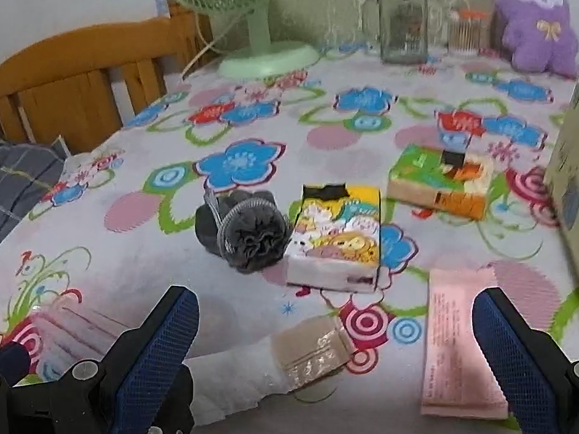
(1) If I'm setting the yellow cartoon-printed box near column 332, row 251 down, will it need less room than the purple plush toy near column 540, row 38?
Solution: yes
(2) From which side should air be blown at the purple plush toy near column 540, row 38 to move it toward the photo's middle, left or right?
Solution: right
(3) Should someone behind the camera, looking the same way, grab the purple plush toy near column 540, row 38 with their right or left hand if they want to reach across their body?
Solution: left
